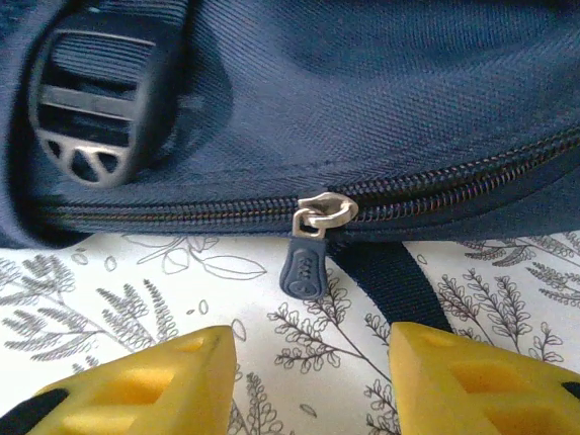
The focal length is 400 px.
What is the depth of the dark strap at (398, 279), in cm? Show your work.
Physical size ≈ 1.8 cm
Edge pixels: (374, 301), (416, 264)
Apparent size = √((416 - 374)² + (301 - 264)²) = 56 px
Distance = focal length × physical size / apparent size = 400 × 1.8 / 56 = 12.9 cm
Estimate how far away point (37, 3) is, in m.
0.086
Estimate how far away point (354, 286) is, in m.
0.127
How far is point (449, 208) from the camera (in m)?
0.094
